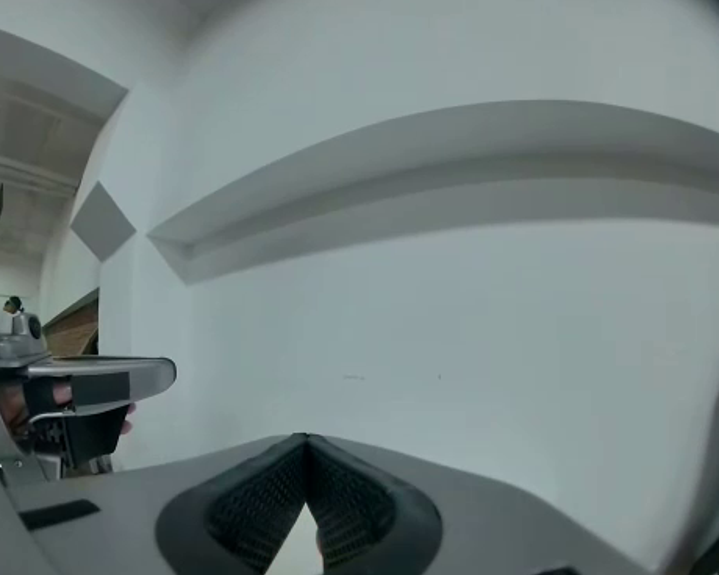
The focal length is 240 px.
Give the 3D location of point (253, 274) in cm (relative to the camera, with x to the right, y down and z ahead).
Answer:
(-26.6, -3.8, 56.1)

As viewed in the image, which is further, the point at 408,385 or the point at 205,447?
the point at 205,447

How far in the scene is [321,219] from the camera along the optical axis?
0.531 metres

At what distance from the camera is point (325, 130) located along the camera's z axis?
14.96 inches

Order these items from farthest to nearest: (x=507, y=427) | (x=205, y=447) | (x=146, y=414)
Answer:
(x=205, y=447) → (x=146, y=414) → (x=507, y=427)

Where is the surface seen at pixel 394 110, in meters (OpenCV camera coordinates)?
(0.065, -0.287, 0.348)

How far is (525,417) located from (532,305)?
0.665 ft

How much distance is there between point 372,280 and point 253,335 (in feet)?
1.055

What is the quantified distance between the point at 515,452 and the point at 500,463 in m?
0.034

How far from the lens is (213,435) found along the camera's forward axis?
53.5cm

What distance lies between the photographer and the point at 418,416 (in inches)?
16.34

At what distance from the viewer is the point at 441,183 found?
1.529 ft

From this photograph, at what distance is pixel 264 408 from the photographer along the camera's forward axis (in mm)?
502

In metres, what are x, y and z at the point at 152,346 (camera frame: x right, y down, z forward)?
(-0.595, 0.159, 0.509)

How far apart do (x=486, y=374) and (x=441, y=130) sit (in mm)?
434

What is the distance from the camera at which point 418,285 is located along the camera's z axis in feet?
1.487

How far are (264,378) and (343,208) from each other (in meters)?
0.442

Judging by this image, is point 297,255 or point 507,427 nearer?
point 507,427

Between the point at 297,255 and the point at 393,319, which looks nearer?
the point at 393,319

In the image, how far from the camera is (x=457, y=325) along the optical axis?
16.68 inches

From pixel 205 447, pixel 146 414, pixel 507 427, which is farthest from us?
pixel 205 447

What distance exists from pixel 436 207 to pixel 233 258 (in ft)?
1.690

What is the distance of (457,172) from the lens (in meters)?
0.459
